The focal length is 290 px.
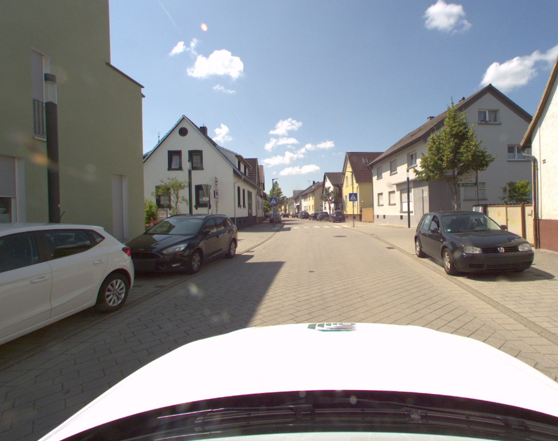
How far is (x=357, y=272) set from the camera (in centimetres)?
694

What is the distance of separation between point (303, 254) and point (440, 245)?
4.76 meters

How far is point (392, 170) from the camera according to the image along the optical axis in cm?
2714

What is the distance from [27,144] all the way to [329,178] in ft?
158

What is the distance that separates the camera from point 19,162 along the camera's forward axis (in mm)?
8630

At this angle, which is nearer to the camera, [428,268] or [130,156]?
[428,268]

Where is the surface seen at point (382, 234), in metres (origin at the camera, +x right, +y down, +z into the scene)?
(6.24, 0.84, 16.68)

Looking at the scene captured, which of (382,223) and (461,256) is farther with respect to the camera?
(382,223)

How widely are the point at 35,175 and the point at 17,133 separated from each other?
1.04 m

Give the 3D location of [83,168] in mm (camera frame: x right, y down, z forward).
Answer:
(-5930, -1619, 10289)

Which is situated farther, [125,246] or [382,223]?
[382,223]

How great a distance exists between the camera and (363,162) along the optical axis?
39847mm

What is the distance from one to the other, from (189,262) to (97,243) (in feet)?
9.35

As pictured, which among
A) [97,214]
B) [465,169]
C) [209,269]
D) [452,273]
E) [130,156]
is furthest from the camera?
[465,169]

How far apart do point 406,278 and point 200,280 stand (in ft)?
15.6

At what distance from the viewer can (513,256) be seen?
538cm

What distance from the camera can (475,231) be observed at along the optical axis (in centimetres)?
622

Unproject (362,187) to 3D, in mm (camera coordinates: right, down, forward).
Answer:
(11389, -4301, 37745)

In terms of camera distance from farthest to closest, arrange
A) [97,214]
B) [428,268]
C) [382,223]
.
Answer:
1. [382,223]
2. [97,214]
3. [428,268]

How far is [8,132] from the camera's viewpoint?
8.23 m

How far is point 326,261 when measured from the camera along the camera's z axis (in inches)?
332

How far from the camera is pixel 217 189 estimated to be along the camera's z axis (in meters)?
24.9

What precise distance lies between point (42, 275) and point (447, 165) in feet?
48.0
